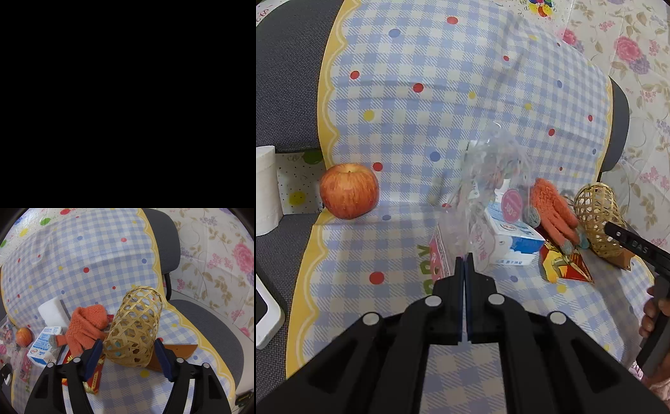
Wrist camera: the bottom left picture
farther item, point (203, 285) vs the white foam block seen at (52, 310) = point (203, 285)
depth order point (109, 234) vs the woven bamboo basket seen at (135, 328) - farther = point (109, 234)
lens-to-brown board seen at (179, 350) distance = 14.0 cm
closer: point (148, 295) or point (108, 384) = point (108, 384)
